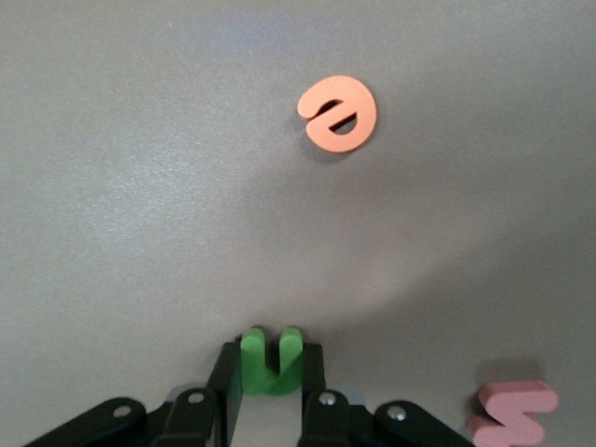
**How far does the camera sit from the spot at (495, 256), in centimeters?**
14.9 cm

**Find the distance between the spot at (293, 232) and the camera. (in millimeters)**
155 mm

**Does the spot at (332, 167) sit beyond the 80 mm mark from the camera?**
yes

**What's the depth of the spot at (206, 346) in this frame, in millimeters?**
165 mm

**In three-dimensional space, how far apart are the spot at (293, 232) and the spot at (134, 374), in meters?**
0.090 m

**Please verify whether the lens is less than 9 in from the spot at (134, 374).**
yes

